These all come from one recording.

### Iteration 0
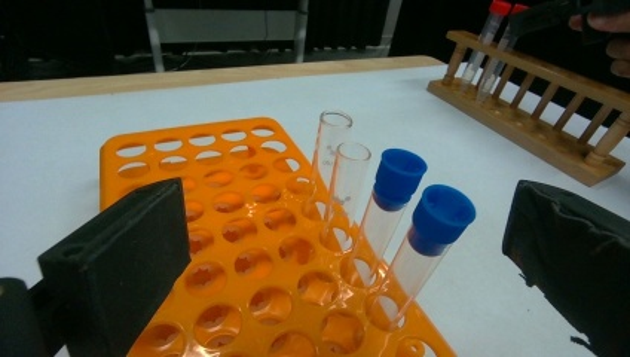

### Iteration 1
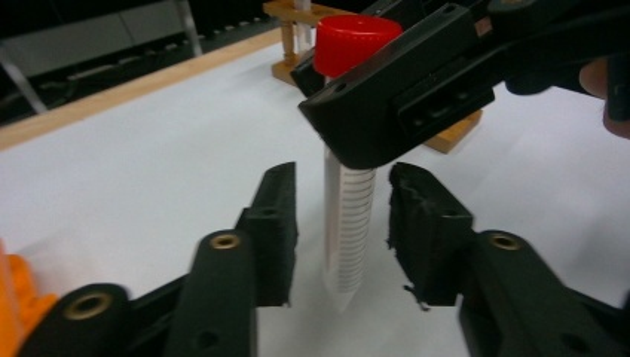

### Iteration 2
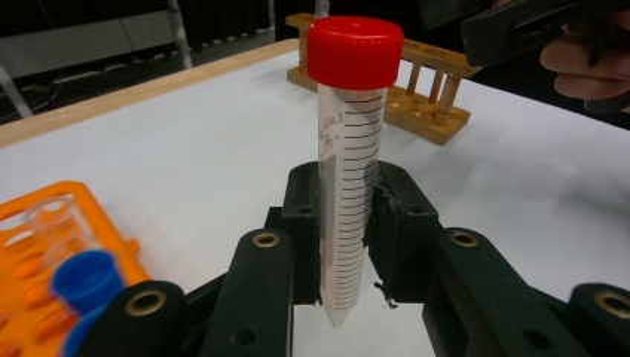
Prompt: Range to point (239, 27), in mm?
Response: 2387mm

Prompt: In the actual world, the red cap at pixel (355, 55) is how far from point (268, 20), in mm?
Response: 2799mm

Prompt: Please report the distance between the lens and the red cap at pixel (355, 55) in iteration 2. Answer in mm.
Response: 60mm

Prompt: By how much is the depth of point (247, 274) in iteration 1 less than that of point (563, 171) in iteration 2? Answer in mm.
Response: 260mm

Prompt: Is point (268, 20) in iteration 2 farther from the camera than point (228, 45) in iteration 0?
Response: yes

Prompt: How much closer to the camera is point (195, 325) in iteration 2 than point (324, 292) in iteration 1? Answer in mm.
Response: 136mm

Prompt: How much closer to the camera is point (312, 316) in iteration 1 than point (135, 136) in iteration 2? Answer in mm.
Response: 158mm

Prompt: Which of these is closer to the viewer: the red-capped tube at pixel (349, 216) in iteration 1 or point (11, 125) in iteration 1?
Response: the red-capped tube at pixel (349, 216) in iteration 1

